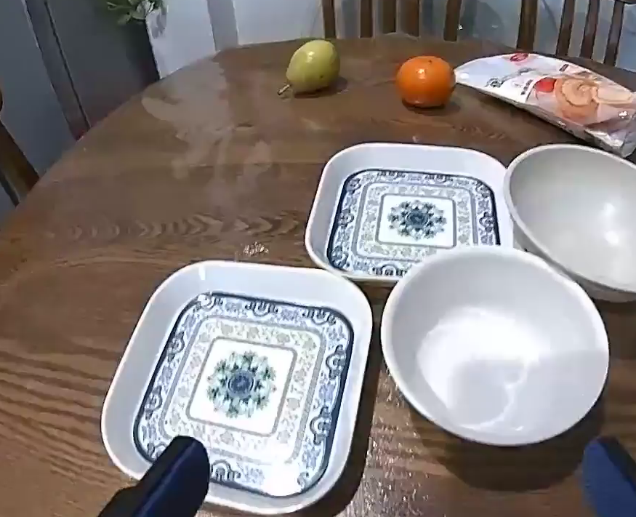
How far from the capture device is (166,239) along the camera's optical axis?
35.3 centimetres

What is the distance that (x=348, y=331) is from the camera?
271 millimetres

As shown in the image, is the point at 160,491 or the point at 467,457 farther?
the point at 467,457

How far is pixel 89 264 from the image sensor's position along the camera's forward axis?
13.71 inches

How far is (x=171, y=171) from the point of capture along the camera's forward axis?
0.42m

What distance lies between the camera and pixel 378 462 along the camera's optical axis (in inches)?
8.41

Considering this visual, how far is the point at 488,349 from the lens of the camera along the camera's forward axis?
0.802 ft

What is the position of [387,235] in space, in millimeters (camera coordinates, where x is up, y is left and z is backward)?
(17, -50, -321)

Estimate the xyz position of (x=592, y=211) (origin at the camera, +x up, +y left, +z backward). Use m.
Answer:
(0.042, -0.206, -0.292)

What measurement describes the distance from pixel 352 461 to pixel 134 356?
15.0 centimetres

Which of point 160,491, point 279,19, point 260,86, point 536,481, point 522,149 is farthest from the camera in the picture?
point 279,19

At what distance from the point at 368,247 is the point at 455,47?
42.5 cm

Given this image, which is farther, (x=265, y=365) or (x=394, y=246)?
(x=394, y=246)

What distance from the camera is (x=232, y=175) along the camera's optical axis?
1.311 feet

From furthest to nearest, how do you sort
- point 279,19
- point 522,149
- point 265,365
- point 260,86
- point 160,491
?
point 279,19
point 260,86
point 522,149
point 265,365
point 160,491

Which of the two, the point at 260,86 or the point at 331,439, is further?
the point at 260,86

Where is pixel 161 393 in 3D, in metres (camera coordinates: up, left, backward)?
(-0.079, 0.099, -0.256)

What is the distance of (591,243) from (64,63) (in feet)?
4.18

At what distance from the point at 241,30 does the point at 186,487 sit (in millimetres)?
1611

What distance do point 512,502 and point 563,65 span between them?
19.54 inches

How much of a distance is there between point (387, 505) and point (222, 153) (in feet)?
1.14

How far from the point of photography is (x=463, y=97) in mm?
462

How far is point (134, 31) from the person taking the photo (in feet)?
4.12
